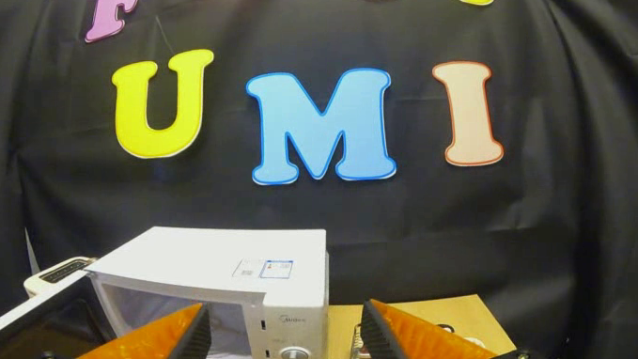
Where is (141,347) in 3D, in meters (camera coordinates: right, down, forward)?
(-0.068, 0.077, 0.087)

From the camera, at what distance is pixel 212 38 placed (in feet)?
2.158

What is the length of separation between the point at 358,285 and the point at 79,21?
1236 mm

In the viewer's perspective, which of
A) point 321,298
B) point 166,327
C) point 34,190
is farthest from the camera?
point 34,190

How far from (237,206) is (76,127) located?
1.803 feet

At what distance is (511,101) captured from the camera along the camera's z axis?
67.2 centimetres

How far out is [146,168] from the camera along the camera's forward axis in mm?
682

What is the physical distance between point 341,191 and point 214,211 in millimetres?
315

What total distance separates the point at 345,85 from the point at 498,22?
551mm

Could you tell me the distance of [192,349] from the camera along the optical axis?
0.101m

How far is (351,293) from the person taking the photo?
28.11 inches

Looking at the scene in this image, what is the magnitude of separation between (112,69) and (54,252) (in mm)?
649

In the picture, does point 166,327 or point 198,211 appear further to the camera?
point 198,211

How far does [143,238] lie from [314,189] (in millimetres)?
412

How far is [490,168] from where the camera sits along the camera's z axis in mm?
689

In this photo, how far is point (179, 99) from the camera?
667 millimetres

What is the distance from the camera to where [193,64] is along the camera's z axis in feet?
2.166

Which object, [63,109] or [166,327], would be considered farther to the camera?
[63,109]

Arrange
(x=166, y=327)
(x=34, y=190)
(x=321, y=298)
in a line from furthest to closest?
(x=34, y=190), (x=321, y=298), (x=166, y=327)

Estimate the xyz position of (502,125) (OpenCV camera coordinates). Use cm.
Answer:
(49.0, -15.9, 68.0)

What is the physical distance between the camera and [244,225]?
712mm

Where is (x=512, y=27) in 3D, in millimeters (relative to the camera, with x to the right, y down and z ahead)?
(597, -504, 645)
